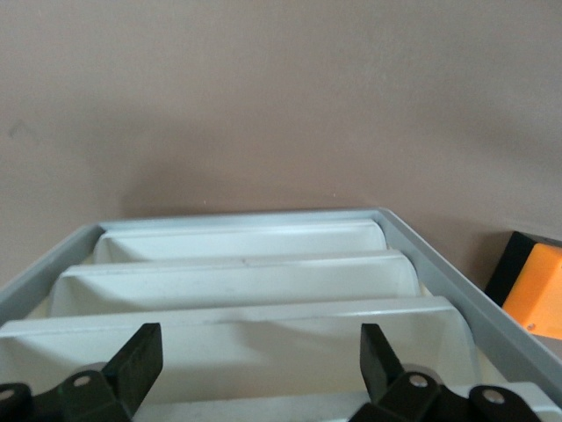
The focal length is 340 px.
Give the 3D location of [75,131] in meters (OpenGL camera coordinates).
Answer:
(-0.188, 0.075, -0.305)

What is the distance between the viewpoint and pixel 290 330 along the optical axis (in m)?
0.189

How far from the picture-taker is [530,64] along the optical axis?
0.289 metres

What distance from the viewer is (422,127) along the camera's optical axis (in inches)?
12.06

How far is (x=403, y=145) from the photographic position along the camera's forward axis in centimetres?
31.1

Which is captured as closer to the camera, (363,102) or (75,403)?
(75,403)

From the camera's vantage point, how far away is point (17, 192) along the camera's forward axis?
1.060 feet

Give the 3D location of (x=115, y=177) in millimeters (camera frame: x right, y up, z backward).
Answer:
(-159, 35, -319)

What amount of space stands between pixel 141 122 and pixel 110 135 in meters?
0.032

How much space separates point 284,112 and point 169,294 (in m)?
0.179

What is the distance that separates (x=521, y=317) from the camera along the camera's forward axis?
0.315 metres

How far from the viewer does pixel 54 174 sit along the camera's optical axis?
12.52 inches

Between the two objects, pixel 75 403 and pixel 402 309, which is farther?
pixel 402 309

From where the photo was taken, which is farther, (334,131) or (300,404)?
(334,131)

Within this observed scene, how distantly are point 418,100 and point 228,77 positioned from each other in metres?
0.167

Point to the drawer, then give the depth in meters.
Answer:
[237, 338], 0.190 meters

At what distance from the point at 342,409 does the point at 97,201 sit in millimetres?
296

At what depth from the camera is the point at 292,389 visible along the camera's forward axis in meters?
0.200
